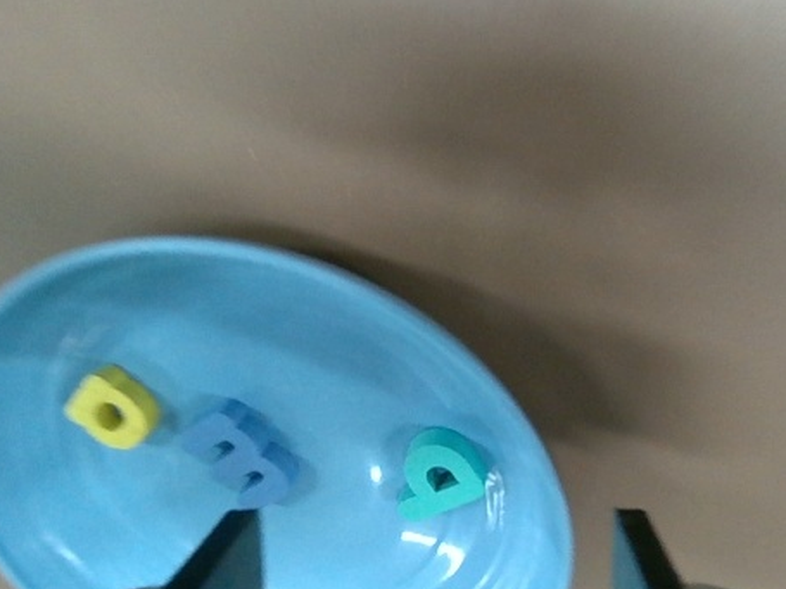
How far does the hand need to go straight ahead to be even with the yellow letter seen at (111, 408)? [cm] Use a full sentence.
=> Looking down the gripper's axis, the fingertips are behind the yellow letter seen at (111, 408) by 5.7 cm.
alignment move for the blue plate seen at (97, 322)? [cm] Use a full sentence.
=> To line the gripper up with the blue plate seen at (97, 322), it should move 10.6 cm to the left and 4.5 cm up.
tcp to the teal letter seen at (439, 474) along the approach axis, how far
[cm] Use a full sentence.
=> The approach-axis offset between the TCP and the teal letter seen at (439, 474) is 4.9 cm.
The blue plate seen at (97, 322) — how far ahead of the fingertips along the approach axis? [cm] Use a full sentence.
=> The gripper's remaining advance to be level with the blue plate seen at (97, 322) is 4.1 cm.
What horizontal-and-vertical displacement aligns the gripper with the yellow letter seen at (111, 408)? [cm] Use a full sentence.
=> Lining up the fingers on the yellow letter seen at (111, 408) means moving them 11.2 cm to the left and 1.4 cm up.
